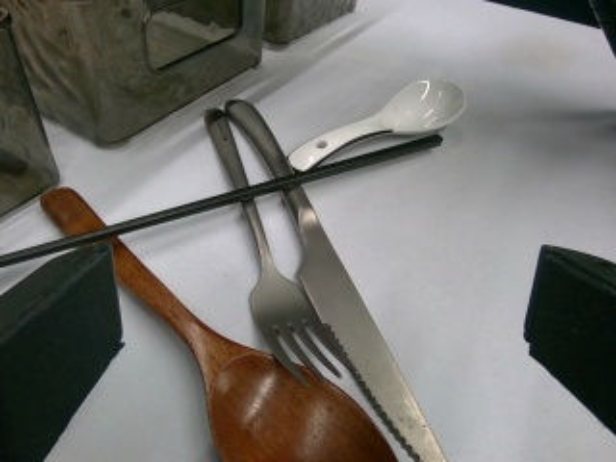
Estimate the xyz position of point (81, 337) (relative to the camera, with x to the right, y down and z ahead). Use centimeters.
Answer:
(-3.7, 1.8, 6.6)

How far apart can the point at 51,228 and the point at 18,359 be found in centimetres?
14.6

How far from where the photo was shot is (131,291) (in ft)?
0.498

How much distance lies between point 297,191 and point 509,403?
0.411ft

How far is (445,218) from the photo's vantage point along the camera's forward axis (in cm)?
21.8

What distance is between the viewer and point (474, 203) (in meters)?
0.231

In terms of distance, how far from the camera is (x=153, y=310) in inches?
6.11

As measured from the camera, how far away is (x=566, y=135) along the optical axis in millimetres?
299

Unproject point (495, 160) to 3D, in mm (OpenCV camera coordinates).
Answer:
(115, -43, 264)

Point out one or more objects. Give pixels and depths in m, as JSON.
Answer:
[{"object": "metal fork", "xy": [272, 289], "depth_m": 0.169}, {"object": "single black chopstick", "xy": [205, 205], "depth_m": 0.190}, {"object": "serrated knife", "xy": [339, 308], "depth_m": 0.167}]

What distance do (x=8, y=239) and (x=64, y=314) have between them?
0.140 metres

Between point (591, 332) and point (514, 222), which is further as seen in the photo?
point (514, 222)

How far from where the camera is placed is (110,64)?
0.628 ft

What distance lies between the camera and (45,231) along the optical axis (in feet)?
0.569

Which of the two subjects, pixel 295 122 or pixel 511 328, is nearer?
pixel 511 328

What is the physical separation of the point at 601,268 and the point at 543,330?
0.60 inches

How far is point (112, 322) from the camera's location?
0.248 ft

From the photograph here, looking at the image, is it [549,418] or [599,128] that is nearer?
[549,418]
